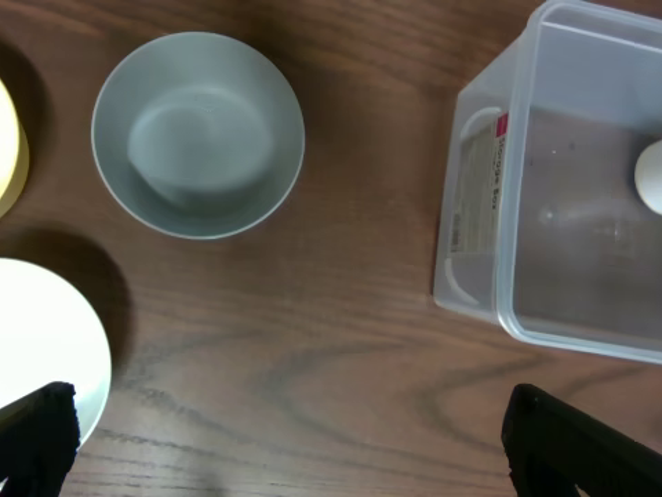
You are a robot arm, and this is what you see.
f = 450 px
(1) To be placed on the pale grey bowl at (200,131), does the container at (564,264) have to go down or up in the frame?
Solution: up
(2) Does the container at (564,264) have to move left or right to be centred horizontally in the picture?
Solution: left
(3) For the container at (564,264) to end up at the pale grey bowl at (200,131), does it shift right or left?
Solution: left
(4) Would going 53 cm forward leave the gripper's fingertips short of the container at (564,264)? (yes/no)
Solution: no
